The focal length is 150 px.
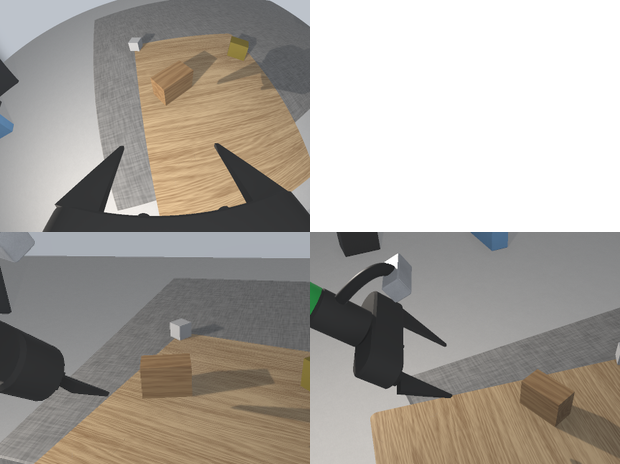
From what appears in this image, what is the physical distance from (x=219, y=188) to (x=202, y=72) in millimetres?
221

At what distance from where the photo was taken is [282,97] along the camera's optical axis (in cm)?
23.0

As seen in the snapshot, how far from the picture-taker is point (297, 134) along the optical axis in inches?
7.31

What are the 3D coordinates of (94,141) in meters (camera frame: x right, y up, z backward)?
(-0.508, -0.217, -1.171)

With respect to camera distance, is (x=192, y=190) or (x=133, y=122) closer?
(x=192, y=190)

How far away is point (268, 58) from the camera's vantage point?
289 mm

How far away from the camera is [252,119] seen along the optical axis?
21.9 centimetres

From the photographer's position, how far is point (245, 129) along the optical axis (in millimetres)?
213

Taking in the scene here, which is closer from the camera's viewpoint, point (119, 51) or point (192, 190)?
point (192, 190)

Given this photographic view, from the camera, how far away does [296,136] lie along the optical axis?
185mm

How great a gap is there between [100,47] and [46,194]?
137.1 centimetres

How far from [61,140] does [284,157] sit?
60.44 inches

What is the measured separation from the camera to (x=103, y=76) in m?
0.32

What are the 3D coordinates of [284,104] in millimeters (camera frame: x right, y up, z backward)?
(266, 20, -220)

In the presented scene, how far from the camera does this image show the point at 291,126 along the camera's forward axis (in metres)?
0.20

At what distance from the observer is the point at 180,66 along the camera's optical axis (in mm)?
238

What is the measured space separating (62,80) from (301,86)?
7.091 ft

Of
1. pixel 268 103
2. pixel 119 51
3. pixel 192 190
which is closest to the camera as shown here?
pixel 192 190

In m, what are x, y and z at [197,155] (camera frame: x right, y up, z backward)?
(0.062, -0.059, -0.206)

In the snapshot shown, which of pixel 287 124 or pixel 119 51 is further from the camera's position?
pixel 119 51

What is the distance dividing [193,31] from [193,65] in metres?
0.15

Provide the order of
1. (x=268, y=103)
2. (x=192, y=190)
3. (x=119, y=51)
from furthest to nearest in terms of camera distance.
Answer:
(x=119, y=51) → (x=268, y=103) → (x=192, y=190)

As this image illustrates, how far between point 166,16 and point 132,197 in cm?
54.2
